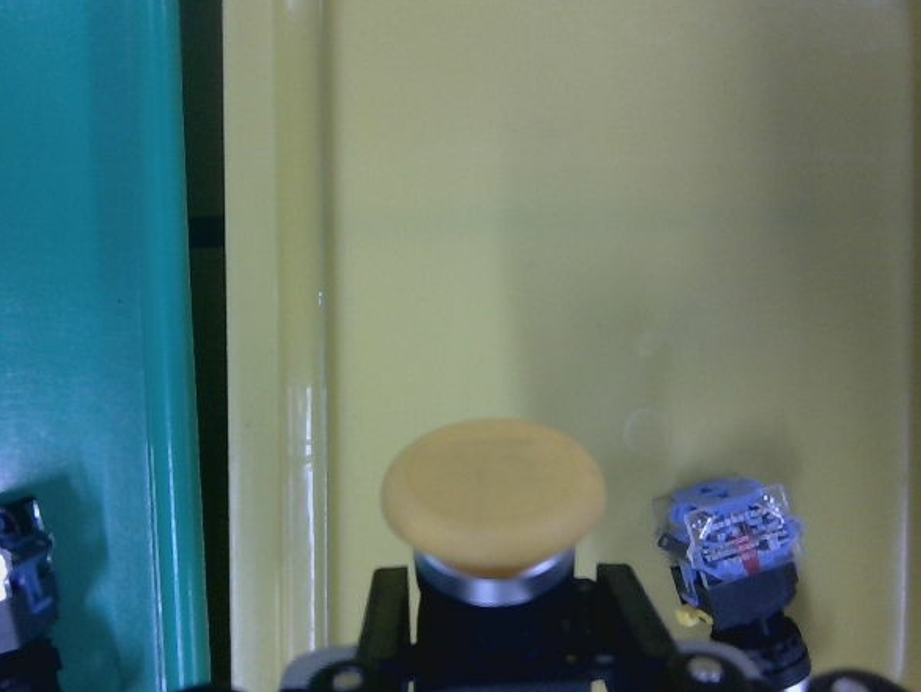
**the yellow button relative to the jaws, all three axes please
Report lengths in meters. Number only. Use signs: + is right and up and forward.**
[-0.003, 0.031, -0.016]

